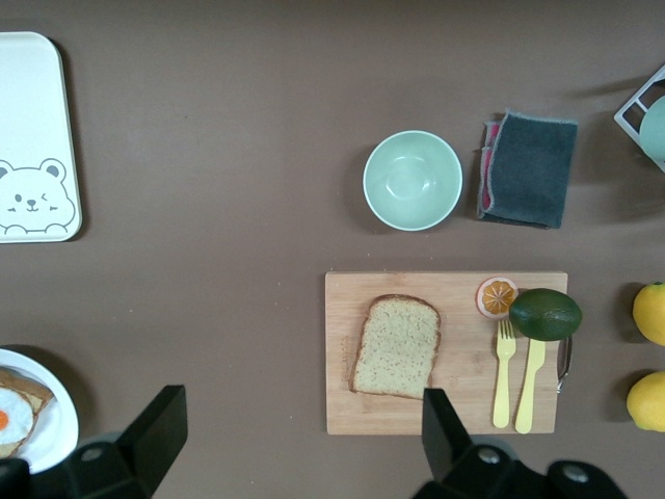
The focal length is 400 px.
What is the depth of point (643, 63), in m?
0.512
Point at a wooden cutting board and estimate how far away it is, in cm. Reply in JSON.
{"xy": [464, 368], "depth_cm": 56.4}
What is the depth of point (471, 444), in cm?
11.4
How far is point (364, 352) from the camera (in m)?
0.543
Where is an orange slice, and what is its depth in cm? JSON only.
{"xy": [495, 295], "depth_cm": 54.1}
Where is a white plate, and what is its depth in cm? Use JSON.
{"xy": [52, 442], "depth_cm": 57.3}
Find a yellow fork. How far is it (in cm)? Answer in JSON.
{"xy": [506, 342], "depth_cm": 54.6}
